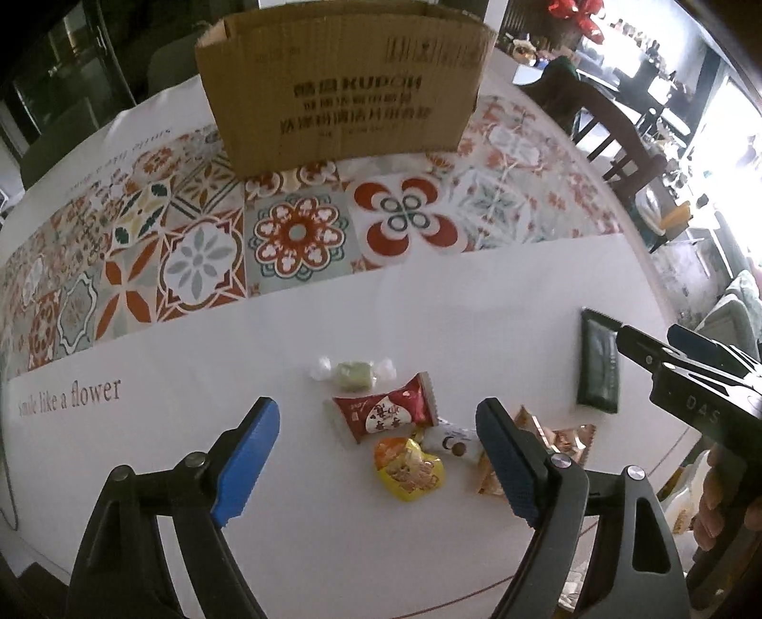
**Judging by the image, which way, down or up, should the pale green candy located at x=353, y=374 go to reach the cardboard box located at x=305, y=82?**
up

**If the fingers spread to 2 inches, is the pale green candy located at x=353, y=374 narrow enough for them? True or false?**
true

